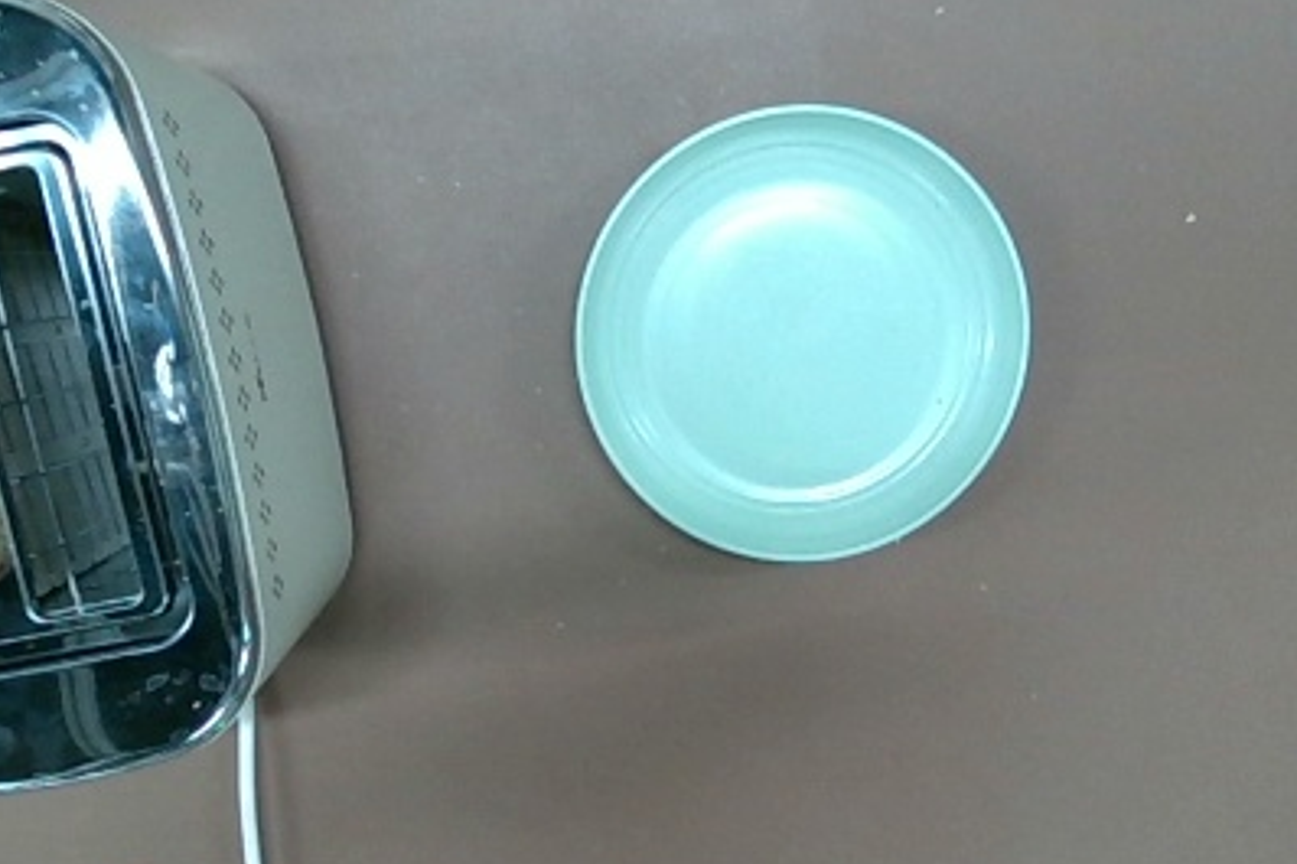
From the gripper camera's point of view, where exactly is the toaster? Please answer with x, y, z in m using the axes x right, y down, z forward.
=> [-0.169, -0.075, 0.378]
